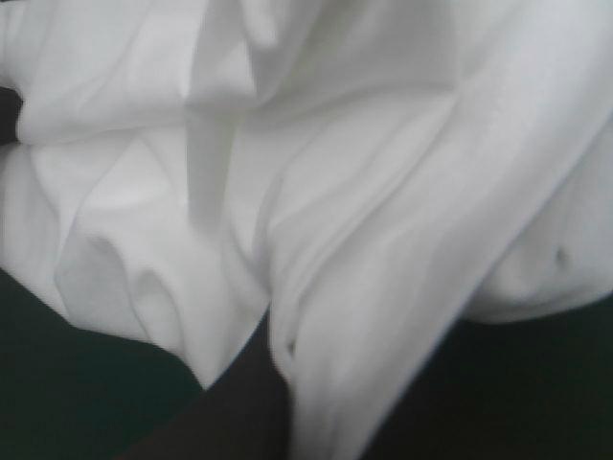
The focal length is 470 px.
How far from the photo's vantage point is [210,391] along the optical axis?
0.078m

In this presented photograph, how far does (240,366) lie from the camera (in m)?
0.086

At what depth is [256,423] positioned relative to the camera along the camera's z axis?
6.8 cm
